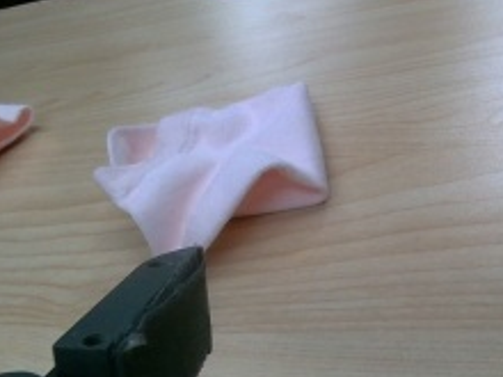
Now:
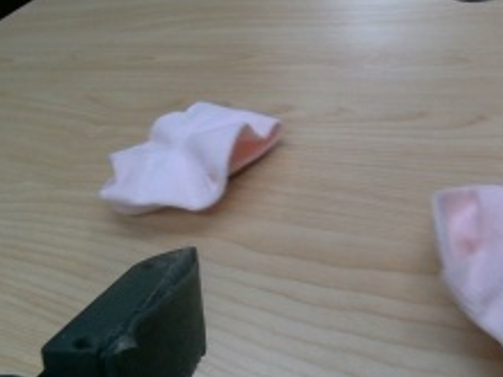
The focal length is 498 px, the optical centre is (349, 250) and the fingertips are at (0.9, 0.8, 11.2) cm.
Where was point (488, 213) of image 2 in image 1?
[160, 131]
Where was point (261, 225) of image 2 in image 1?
[3, 193]
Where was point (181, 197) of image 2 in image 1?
out of view
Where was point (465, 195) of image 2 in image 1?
[150, 124]
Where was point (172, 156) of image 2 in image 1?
out of view
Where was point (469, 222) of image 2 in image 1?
[145, 141]
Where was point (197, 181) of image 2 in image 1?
out of view
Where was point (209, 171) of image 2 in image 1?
out of view
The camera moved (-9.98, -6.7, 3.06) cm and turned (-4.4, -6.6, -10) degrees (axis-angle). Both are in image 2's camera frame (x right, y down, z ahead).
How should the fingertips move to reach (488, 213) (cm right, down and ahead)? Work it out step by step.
Same point in image 1: (160, 131)
Lens distortion: small
Corrected for the turn = (160, 131) rotated by (4.4, 6.6, 10) degrees = (246, 69)
Shift in x = 246 − 488 = -242 px
Pixels from centre = 246 − 349 = -103 px
Depth = (focal length × move right − pixels from centre × move ahead) ÷ shift = (498 × (-9.98) − (-103) × 3.06) ÷ (-242) = (-4970.04 − (-315.18)) ÷ (-242) = -4654.86 ÷ (-242) = 19.2 cm
Right of the camera = (x − centre x) × depth ÷ focal length = (488 − 349) × 19.2 ÷ 498 = 5.4 cm
Down from the camera = (y − centre y) × depth ÷ focal length = (213 − 250) × 19.2 ÷ 498 = -1.4 cm
From the fingertips = (right, down, depth) − fingertips = (5.4, -1.4, 19.2) − (0.9, 0.8, 11.2) = (4.5, -2.2, 8.0) cm
Would the fingertips close on that exact spot? no
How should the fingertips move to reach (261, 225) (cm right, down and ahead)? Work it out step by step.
Same point in image 1: (3, 193)
Lens distortion: small
Corrected for the turn = (3, 193) rotated by (4.4, 6.6, 10) degrees = (94, 108)
Shift in x = 94 − 261 = -167 px
Pixels from centre = 94 − 349 = -255 px
Depth = (focal length × move right − pixels from centre × move ahead) ÷ shift = (498 × (-9.98) − (-255) × 3.06) ÷ (-167) = (-4970.04 − (-780.3)) ÷ (-167) = -4189.74 ÷ (-167) = 25.1 cm
Right of the camera = (x − centre x) × depth ÷ focal length = (261 − 349) × 25.1 ÷ 498 = -4.4 cm
Down from the camera = (y − centre y) × depth ÷ focal length = (225 − 250) × 25.1 ÷ 498 = -1.3 cm
From the fingertips = (right, down, depth) − fingertips = (-4.4, -1.3, 25.1) − (0.9, 0.8, 11.2) = (-5.3, -2.1, 13.9) cm
Would the fingertips close on that exact spot? no
